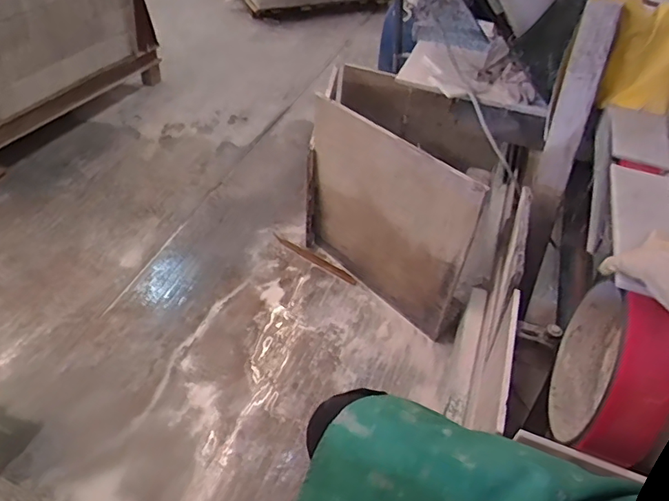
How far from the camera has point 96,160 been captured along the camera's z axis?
6.247 feet

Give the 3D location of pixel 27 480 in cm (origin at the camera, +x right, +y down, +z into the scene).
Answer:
(-72.8, 54.7, 116.5)

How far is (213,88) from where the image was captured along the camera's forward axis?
2349 mm

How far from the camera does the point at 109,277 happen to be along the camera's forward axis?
1.56m

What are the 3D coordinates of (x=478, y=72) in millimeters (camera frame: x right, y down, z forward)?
(347, -429, 1211)

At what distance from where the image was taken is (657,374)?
65.8 centimetres

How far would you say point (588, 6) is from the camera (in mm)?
940

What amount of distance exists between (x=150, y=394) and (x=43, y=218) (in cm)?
77.9

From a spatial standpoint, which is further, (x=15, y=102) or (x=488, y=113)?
(x=15, y=102)

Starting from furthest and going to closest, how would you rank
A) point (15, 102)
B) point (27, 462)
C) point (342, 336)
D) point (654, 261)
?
point (15, 102), point (342, 336), point (27, 462), point (654, 261)

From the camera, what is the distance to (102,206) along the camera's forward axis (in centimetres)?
178.5

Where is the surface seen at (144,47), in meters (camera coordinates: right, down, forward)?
(-0.861, -0.922, 2.236)

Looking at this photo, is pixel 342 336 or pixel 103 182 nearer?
pixel 342 336

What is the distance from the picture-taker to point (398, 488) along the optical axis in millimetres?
544

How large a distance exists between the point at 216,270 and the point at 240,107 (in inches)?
36.70

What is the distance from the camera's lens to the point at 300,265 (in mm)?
1710

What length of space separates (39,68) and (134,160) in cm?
44.7

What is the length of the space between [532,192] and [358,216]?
1.664ft

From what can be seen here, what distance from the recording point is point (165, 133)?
2.15 meters

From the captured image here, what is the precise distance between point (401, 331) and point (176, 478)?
2.435 ft

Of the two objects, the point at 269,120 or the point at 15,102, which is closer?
the point at 15,102

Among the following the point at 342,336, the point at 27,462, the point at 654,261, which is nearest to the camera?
the point at 654,261

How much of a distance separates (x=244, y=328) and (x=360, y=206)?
516 millimetres
